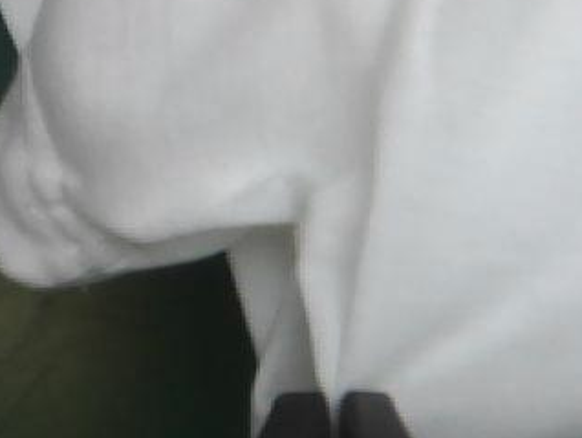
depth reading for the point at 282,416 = 107 mm
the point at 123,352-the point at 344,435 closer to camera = The point at 344,435
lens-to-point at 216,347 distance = 193 mm
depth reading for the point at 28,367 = 196 mm
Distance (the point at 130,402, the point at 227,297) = 31 mm
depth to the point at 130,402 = 195 mm
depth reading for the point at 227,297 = 191 mm
